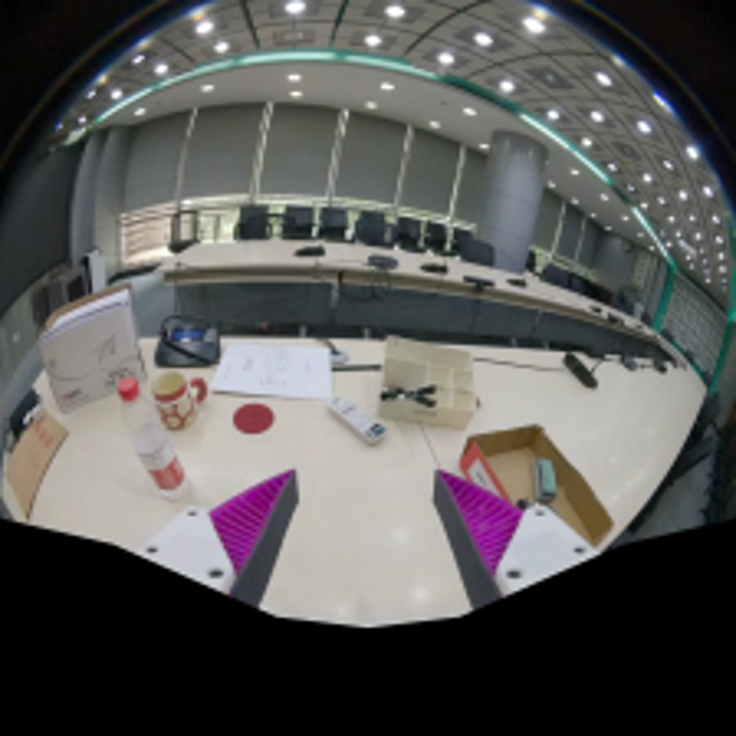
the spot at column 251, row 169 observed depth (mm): 3598
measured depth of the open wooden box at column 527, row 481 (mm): 512
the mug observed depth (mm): 459
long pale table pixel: column 363, row 461
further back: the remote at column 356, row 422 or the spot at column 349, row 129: spot at column 349, row 129
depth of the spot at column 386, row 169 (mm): 4466
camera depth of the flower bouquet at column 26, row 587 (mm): Not in frame.
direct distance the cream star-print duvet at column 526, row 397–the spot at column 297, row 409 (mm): Cream star-print duvet not visible.
